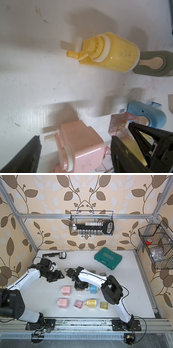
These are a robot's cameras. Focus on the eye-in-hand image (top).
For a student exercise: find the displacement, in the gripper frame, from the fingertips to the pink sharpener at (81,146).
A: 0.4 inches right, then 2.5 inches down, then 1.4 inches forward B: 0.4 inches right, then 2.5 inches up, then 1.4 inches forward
A
